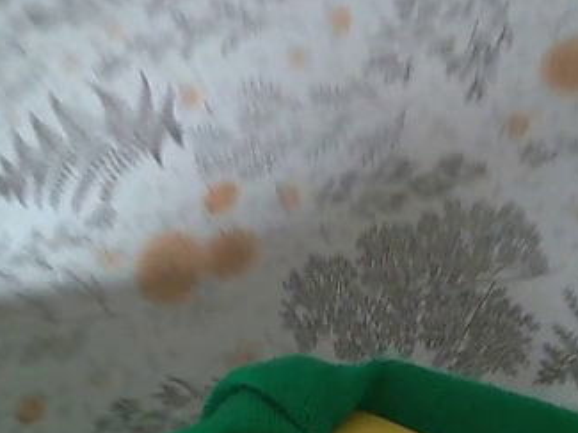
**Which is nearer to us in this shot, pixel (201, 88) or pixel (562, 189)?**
pixel (562, 189)

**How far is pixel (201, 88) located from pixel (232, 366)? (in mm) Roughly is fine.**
about 192 mm

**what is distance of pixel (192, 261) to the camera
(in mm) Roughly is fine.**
about 441 mm

